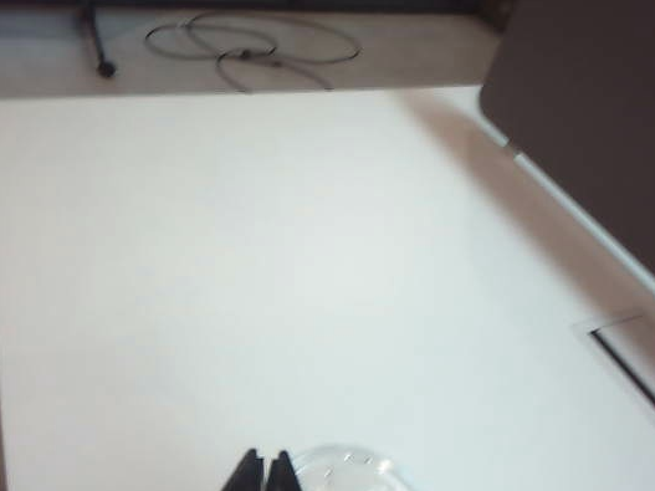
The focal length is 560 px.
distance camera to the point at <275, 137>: 78.1 cm
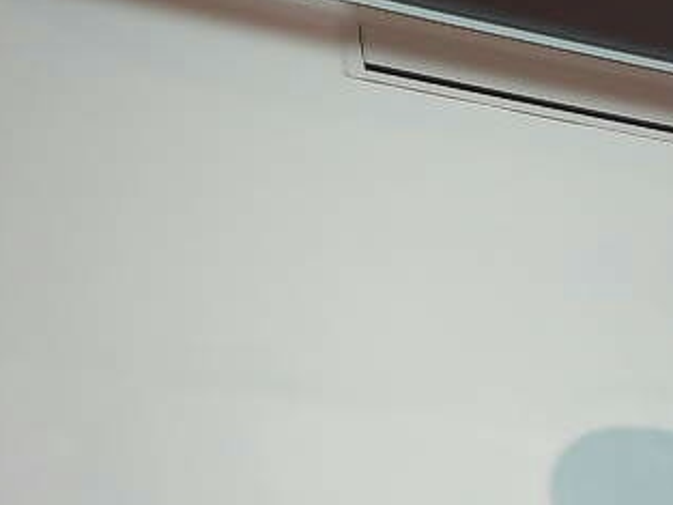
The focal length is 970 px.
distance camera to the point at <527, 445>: 36.1 cm
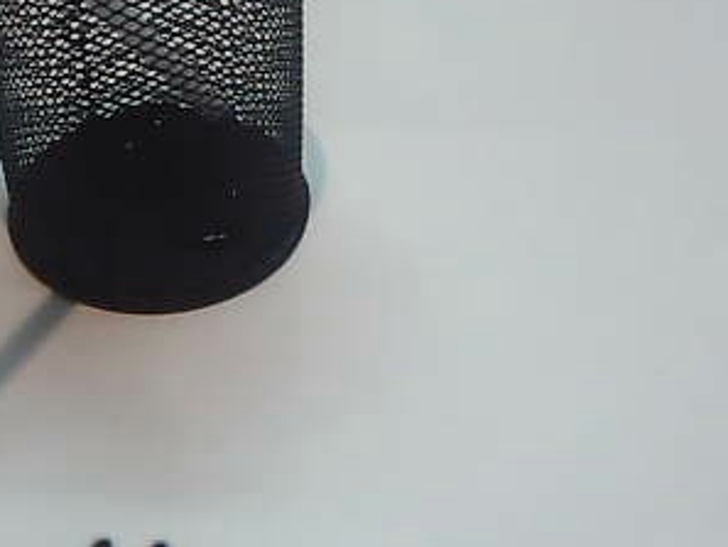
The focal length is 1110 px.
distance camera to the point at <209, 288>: 27.9 cm
